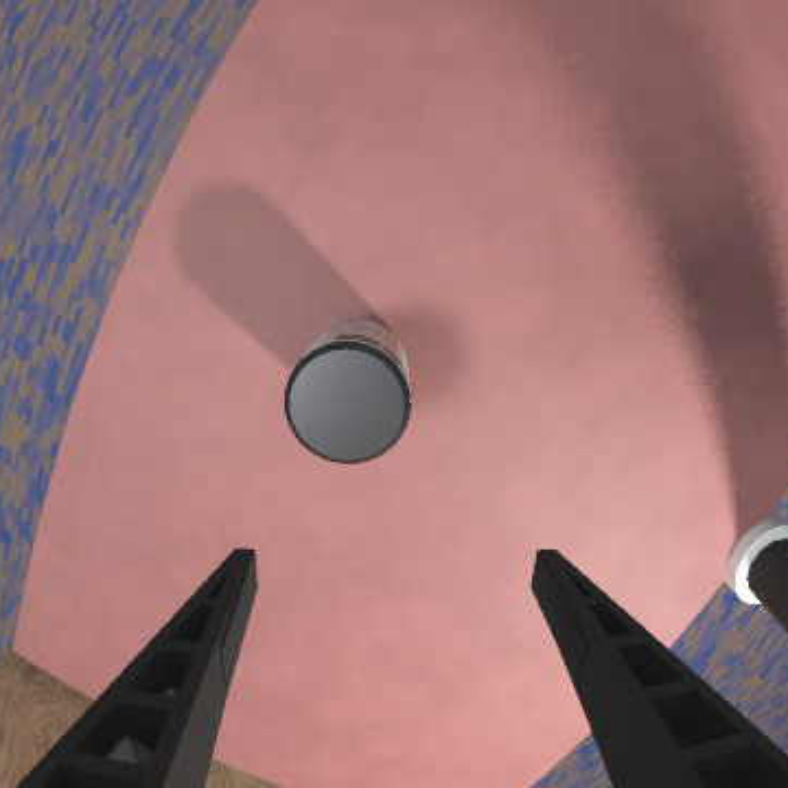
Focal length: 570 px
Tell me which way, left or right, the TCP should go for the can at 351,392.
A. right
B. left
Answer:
B. left
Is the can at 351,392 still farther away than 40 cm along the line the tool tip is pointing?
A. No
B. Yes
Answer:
A. No
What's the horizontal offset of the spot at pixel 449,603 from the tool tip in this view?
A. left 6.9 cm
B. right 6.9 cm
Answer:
B. right 6.9 cm
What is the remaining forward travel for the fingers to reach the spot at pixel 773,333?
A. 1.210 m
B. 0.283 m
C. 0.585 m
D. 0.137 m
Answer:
B. 0.283 m
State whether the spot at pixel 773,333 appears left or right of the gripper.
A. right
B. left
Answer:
A. right
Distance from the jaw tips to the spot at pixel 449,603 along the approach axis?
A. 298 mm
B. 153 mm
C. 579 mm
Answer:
A. 298 mm
